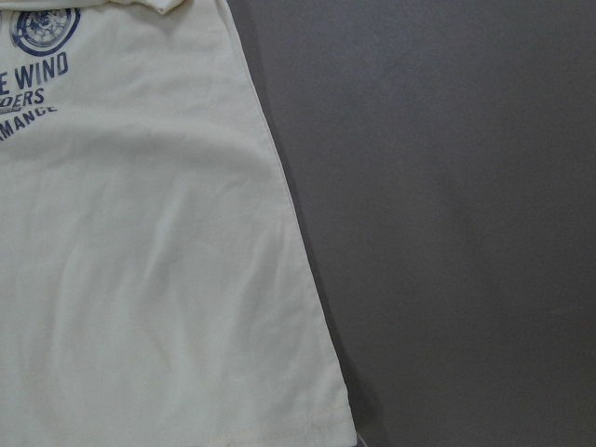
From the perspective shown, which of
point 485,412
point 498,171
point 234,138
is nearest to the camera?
point 485,412

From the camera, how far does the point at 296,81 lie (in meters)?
0.264

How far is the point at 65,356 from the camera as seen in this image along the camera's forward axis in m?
0.249

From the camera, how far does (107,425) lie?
0.239 m

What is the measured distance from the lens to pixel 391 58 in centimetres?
25.9

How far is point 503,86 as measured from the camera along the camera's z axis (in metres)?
0.247

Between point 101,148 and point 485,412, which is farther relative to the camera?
point 101,148

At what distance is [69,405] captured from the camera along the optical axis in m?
0.243

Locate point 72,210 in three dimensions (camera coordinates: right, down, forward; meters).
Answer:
(-0.140, -0.007, 0.265)

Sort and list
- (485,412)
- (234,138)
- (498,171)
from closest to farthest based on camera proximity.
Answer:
(485,412)
(498,171)
(234,138)

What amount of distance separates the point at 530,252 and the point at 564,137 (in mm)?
68

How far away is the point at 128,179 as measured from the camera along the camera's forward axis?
0.868 feet

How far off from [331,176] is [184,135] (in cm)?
9.4

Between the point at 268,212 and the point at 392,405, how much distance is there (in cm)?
12.4

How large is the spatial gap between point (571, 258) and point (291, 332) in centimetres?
15.3

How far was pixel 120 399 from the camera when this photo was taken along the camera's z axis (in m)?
0.241

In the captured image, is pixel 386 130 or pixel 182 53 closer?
pixel 386 130

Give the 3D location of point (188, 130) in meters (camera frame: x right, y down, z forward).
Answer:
(-0.068, -0.056, 0.265)

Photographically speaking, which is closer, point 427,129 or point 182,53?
point 427,129

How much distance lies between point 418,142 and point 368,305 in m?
0.098

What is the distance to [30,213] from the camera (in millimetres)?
267

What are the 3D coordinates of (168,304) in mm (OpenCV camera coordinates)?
(-75, 47, 248)

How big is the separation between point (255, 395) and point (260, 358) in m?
0.019
